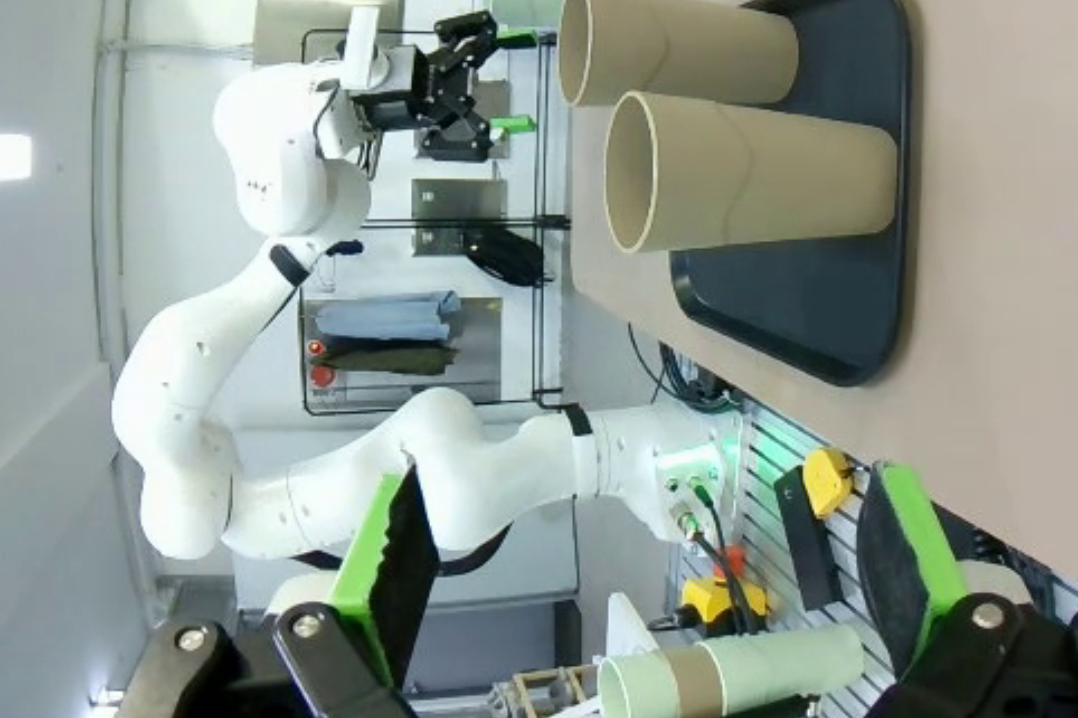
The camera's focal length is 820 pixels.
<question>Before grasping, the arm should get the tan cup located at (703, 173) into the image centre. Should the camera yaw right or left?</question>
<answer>right</answer>
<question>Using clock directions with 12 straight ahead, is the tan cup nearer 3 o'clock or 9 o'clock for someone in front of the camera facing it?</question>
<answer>9 o'clock</answer>
